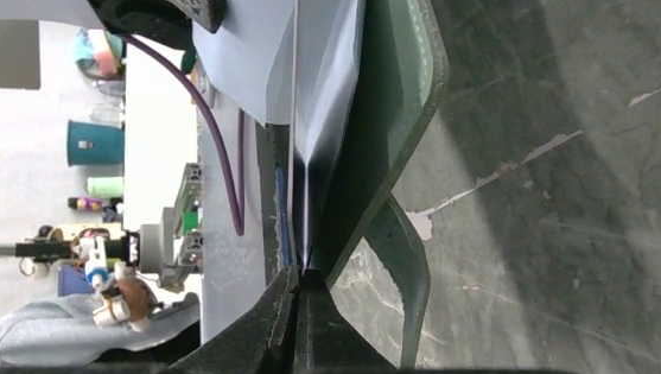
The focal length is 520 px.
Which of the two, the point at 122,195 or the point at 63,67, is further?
the point at 63,67

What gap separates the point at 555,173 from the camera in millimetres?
161

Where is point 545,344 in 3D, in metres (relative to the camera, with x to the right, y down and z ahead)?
(0.068, 0.050, 0.160)

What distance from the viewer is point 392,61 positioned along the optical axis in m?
0.106

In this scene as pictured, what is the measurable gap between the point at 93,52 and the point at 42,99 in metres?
0.379

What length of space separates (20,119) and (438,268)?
3.052m

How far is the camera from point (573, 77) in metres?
0.157

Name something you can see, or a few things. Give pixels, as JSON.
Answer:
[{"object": "card", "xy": [297, 111]}]

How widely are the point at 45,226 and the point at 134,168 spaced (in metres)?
0.540

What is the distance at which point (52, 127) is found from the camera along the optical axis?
276.7cm

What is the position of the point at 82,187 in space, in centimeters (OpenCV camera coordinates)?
(-133.6, 0.2, 273.8)

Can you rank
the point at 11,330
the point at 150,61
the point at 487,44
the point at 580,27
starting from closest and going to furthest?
the point at 580,27 < the point at 487,44 < the point at 11,330 < the point at 150,61

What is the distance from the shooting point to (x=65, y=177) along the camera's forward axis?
2725 millimetres

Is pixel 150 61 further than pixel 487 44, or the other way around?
pixel 150 61

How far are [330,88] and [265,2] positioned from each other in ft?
0.113

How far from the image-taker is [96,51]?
2.891 metres

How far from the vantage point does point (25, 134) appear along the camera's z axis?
271.0 cm

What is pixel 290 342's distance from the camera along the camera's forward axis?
9.0 cm
